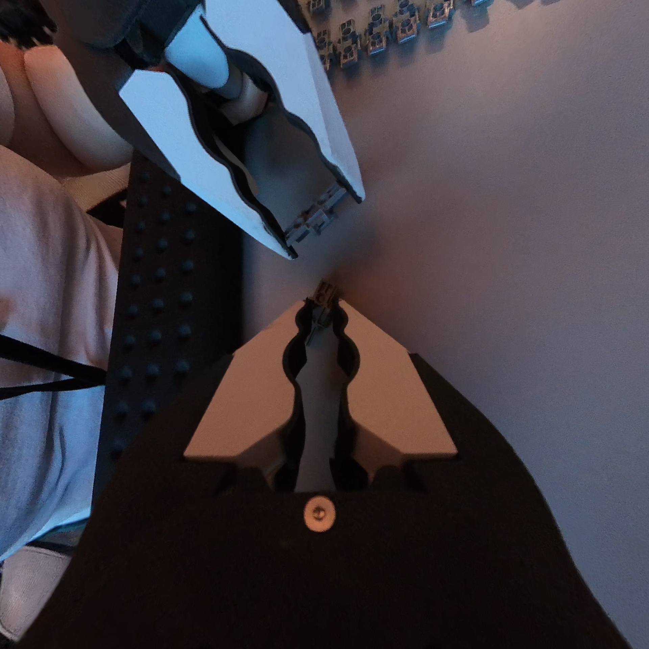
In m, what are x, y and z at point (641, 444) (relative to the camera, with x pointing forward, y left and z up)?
(0.103, -0.120, -0.046)

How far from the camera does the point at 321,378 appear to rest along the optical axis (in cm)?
15.2

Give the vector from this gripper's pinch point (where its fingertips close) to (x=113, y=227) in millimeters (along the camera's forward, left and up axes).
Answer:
(147, 231, 93)

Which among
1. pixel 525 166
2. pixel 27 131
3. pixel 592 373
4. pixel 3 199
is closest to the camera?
pixel 592 373

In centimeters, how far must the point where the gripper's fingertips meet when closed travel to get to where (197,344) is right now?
7.7

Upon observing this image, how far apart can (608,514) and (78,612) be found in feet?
0.52

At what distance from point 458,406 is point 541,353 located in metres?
0.07

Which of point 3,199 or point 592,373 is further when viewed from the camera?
point 3,199

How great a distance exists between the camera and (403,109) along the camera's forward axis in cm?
16.8

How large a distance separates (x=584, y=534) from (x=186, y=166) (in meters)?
0.23

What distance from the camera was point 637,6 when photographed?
0.439 feet

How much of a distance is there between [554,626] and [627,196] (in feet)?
0.54

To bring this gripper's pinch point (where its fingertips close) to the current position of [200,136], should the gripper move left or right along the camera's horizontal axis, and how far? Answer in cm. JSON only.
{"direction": "left", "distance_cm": 5.4}

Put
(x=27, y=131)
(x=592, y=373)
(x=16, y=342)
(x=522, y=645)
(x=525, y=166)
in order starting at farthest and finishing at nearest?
(x=27, y=131), (x=16, y=342), (x=525, y=166), (x=592, y=373), (x=522, y=645)

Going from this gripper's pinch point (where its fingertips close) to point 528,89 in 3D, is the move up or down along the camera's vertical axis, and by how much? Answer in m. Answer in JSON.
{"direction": "up", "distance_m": 0.112}

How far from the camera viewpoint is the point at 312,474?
0.468 ft

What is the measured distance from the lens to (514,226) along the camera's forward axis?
13.4 centimetres

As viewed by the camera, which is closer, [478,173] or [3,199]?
[478,173]

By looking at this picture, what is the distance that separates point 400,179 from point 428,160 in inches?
0.71

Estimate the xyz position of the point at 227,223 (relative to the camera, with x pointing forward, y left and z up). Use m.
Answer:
(0.183, 0.065, 0.068)

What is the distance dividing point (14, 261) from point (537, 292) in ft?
1.06

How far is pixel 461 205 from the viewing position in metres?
0.14

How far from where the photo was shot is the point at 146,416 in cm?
16.1

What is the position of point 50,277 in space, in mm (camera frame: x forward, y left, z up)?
(205, 207, 36)

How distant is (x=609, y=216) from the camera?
121 mm

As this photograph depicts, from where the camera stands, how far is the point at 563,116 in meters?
0.14

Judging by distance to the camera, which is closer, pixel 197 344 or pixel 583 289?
pixel 583 289
